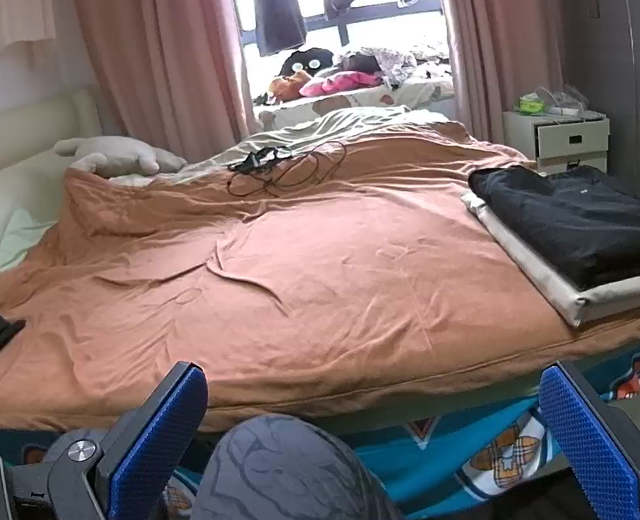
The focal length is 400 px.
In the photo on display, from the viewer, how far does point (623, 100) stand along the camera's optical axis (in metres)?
1.367

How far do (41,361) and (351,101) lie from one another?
1899 millimetres

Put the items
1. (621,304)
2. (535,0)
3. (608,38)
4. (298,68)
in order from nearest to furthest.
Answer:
(621,304), (608,38), (535,0), (298,68)

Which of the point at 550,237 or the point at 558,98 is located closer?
the point at 550,237

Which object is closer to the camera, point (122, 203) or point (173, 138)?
point (122, 203)

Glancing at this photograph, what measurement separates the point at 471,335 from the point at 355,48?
6.953ft

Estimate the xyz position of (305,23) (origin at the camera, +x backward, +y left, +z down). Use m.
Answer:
(-2.318, 0.136, -1.547)

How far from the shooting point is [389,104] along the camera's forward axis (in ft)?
6.660

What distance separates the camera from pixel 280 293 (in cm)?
62.2

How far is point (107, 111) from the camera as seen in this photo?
6.473ft

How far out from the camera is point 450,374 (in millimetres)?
466

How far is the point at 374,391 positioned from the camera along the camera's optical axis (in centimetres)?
45.2

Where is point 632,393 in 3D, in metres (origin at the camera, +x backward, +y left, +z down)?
(-0.463, -0.479, 0.217)

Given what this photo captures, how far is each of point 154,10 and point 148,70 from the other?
331 mm

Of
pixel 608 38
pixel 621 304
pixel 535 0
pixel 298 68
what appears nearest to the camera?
pixel 621 304

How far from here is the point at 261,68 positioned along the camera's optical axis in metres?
2.582

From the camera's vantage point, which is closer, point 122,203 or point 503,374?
point 503,374

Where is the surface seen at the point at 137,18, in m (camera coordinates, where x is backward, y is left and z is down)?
(-1.727, 1.029, -1.273)

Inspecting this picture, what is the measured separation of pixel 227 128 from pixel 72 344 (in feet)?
5.359

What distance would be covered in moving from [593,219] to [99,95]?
2.392m

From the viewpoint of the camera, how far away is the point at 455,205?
82.8 centimetres

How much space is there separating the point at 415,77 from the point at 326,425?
2086 millimetres

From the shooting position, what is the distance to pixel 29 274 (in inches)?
40.64
